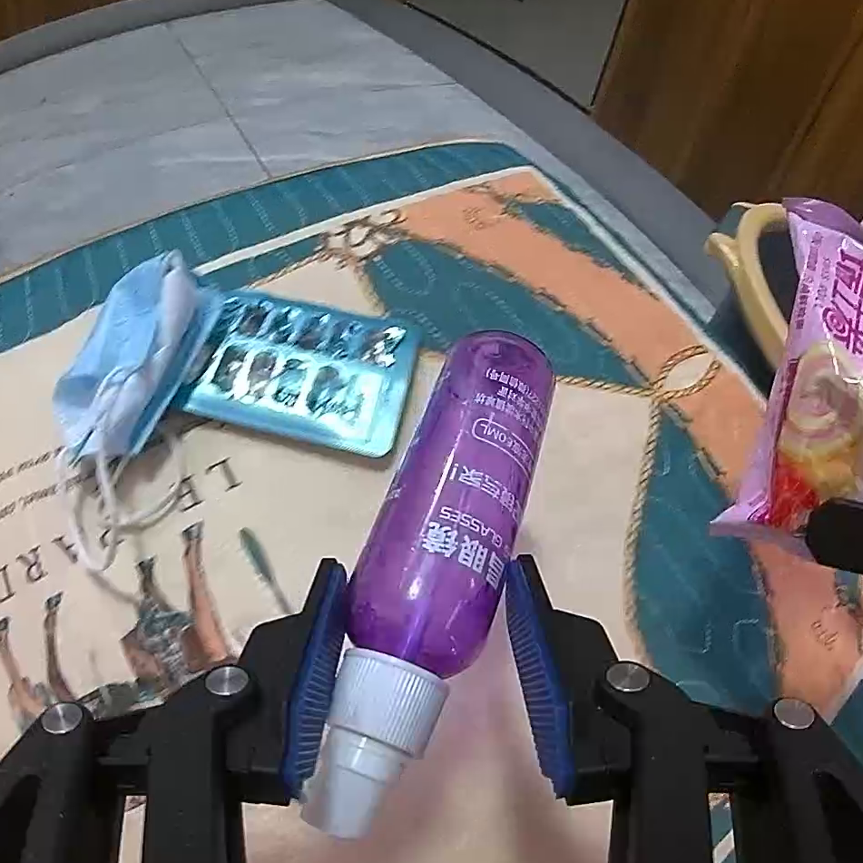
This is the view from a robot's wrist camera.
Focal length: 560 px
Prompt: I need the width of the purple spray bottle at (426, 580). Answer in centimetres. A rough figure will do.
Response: 3 cm.

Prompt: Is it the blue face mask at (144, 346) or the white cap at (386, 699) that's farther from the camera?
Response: The blue face mask.

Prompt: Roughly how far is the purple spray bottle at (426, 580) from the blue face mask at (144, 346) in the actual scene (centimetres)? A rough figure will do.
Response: 14 cm.

